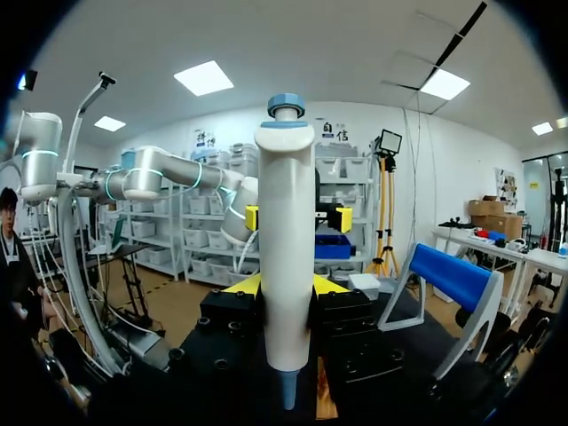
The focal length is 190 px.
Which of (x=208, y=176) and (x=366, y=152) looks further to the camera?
(x=366, y=152)

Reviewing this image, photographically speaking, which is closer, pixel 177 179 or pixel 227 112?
pixel 177 179

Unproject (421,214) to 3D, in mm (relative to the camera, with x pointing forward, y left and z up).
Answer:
(2263, -1969, -102)

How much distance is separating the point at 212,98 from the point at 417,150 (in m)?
3.153

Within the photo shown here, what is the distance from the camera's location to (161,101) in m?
2.023

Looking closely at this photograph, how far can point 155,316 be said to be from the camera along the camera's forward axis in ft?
4.180

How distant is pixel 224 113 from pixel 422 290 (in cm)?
318.0

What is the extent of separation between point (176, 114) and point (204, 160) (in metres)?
1.128

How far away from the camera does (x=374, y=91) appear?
2.008 metres

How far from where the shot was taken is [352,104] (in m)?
2.371

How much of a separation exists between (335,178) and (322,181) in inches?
5.65

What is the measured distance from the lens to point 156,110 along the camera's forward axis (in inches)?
87.72

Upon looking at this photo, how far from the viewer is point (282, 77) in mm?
1900

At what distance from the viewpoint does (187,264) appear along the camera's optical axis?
2.298 m

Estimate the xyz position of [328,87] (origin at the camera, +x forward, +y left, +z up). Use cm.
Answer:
(207.0, -54.0, 158.6)

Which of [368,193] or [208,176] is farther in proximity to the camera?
[368,193]

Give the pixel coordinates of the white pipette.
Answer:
(286, 257)

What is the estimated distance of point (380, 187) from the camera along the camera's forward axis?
1.783m
